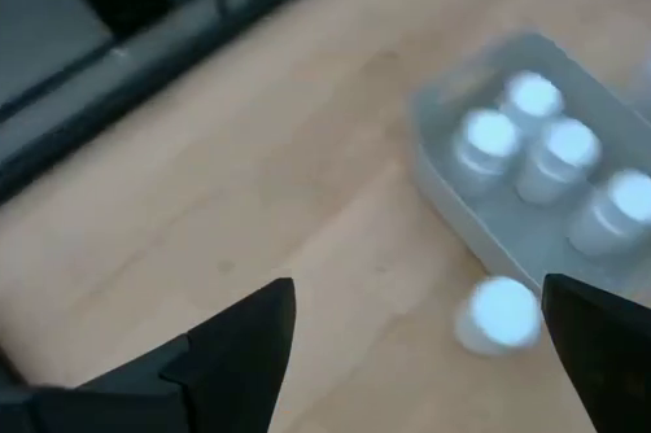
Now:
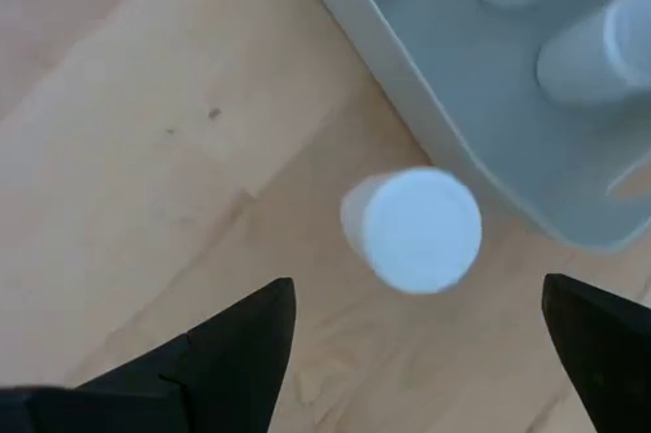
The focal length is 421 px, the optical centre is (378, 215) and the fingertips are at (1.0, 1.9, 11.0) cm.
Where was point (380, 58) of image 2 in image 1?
[472, 236]
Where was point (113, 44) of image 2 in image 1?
[333, 236]
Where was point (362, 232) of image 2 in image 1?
[473, 308]
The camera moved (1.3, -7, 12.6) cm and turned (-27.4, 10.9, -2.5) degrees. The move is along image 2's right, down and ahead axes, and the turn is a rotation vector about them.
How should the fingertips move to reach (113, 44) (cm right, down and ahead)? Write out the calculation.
Same point in image 1: (333, 236)
Lens distortion: small
Corrected for the turn = (333, 236) rotated by (27.4, -10.9, 2.5) degrees = (242, 14)
Parallax in x = 242 - 113 = 129 px
Pixels from centre = 242 - 378 = -136 px
Depth = (focal length · move right - pixels from centre · move ahead) / parallax = (421 · 1.3 - (-136) · 12.6) / 129 = (547.3 - (-1713.6)) / 129 = 2260.9 / 129 = 17.5 cm
Right of the camera = (x - centre x) · depth / focal length = (113 - 378) · 17.5 / 421 = -11.0 cm
Down from the camera = (y - centre y) · depth / focal length = (44 - 215) · 17.5 / 421 = -7.1 cm
Offset = (right, down, depth) - fingertips = (-11.0, -7.1, 17.5) - (1.0, 1.9, 11.0) = (-12.0, -9.0, 6.5) cm
Between the fingers? no
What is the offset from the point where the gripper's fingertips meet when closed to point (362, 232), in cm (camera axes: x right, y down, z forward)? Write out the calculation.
Same point in image 1: (473, 308)
Lens distortion: small
Corrected for the turn = (473, 308) rotated by (27.4, -10.9, 2.5) degrees = (391, 105)
Parallax in y = 105 - 232 = -127 px
Pixels from centre = 105 - 215 = -110 px
Depth = (focal length · move down - pixels from centre · move ahead) / parallax = (421 · (-7) - (-110) · 12.6) / (-127) = (-2947 - (-1386)) / (-127) = -1561 / (-127) = 12.3 cm
Right of the camera = (x - centre x) · depth / focal length = (362 - 378) · 12.3 / 421 = -0.5 cm
Down from the camera = (y - centre y) · depth / focal length = (232 - 215) · 12.3 / 421 = 0.5 cm
Offset = (right, down, depth) - fingertips = (-0.5, 0.5, 12.3) - (1.0, 1.9, 11.0) = (-1.5, -1.4, 1.3) cm
Between the fingers? no
